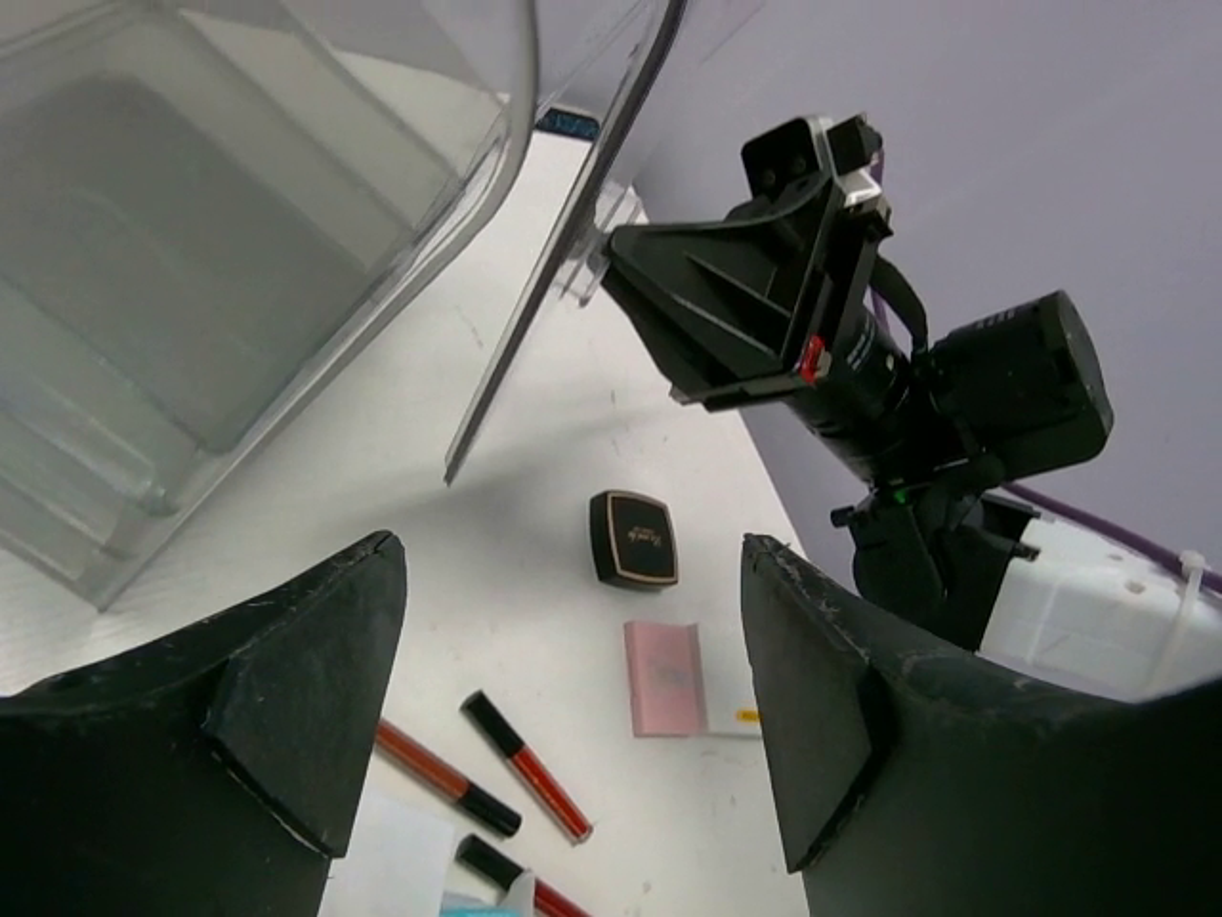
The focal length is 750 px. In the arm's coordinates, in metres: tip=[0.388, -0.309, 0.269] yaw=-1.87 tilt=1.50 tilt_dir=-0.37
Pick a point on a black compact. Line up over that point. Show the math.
Black compact: at (631, 524)
Going straight down, the gripper lands at: (172, 756)
Offset right in the picture ≈ 0.238 m
Offset up in the picture ≈ 0.188 m
Picture right, in the arm's axes = (cos(yaw), sin(yaw)) = (cos(-1.87), sin(-1.87)) = (-0.295, -0.956)
Picture up, in the arm's axes = (-sin(yaw), cos(yaw)) = (0.956, -0.295)
Move = offset right * picture right + offset up * picture up = 0.238 * (-0.295, -0.956) + 0.188 * (0.956, -0.295) = (0.110, -0.283) m
New position = tip + move = (0.388, -0.309) + (0.110, -0.283) = (0.498, -0.592) m
Length of the move = sqrt(0.110^2 + (-0.283)^2) = 0.304 m
Lined up before moving (within 0.02 m)? 0.304 >= 0.02, so no
